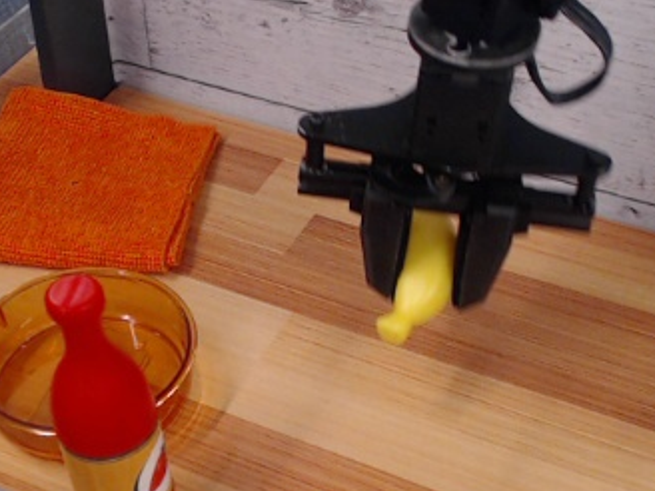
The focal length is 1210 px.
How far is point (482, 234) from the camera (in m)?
0.41
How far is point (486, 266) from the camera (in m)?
0.42
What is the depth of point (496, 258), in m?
0.42
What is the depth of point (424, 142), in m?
0.39
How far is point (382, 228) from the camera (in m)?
0.42
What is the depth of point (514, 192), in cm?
40.6
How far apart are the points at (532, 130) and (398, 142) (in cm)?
4.7
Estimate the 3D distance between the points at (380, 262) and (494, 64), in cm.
9.4
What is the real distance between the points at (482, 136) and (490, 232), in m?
0.04
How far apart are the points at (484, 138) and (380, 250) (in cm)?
5.9
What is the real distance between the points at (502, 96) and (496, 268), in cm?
6.9
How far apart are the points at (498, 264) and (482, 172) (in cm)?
3.8
